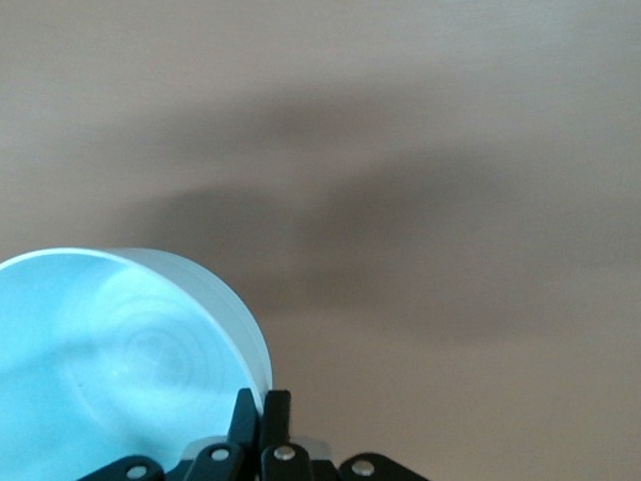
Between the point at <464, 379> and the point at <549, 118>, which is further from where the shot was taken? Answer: The point at <464, 379>
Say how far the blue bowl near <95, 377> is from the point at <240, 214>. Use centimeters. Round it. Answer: About 13 cm
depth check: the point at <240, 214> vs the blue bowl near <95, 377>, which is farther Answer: The point at <240, 214>
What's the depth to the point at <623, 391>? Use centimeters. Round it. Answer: About 29 cm
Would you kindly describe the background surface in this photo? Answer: The background is a plain, smooth, greyish-brown surface with soft shadows on it.
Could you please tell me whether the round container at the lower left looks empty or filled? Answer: The container looks empty.
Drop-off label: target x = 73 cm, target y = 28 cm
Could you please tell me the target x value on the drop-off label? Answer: 73 cm
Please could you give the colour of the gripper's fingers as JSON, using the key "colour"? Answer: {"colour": "black"}
